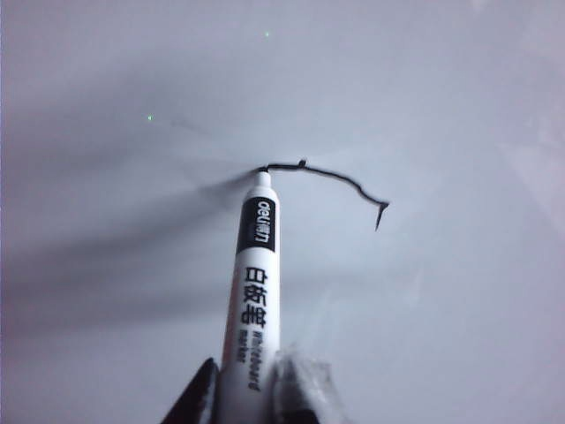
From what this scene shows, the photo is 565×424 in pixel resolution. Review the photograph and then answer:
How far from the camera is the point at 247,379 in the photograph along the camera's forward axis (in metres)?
0.081

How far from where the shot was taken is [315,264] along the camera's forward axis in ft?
0.633

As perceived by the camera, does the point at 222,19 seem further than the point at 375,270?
No

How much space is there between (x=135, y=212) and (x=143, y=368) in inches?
4.88

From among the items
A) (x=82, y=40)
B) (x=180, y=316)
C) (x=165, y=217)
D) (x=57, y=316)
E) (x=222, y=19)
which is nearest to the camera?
(x=222, y=19)

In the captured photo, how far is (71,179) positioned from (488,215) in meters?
0.204

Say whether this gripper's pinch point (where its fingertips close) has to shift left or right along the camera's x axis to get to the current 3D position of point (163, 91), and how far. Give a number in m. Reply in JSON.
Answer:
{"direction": "left", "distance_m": 0.045}

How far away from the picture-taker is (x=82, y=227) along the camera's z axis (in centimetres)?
23.1

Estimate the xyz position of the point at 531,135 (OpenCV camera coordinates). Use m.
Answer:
(0.086, -0.026, 0.142)

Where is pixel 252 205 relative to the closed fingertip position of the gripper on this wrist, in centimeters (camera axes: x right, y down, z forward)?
(-0.2, -3.9, 3.2)

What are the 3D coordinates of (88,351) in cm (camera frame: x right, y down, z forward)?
(-14.1, 9.9, 28.6)

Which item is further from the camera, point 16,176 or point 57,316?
point 57,316

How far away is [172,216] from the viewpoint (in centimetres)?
20.7

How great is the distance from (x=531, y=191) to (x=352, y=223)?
69 millimetres

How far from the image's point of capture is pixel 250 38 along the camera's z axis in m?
0.156

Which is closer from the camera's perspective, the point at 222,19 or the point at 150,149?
the point at 222,19

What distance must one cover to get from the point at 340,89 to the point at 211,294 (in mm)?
131

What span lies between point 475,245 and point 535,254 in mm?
22

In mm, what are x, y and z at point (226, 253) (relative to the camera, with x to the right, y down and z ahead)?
(-32, 22, 207)

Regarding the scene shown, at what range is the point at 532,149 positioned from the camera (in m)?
0.144

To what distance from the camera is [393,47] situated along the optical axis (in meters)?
0.143

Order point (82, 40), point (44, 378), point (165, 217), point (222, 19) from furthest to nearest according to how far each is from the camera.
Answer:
point (44, 378), point (165, 217), point (82, 40), point (222, 19)

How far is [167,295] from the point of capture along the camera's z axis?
234mm

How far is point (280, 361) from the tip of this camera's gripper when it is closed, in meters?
0.012

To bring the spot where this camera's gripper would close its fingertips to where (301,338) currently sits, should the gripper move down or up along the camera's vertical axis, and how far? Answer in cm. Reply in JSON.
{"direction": "down", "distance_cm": 3.2}

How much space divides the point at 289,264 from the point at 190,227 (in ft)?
0.179

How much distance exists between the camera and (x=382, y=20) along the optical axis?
141 mm
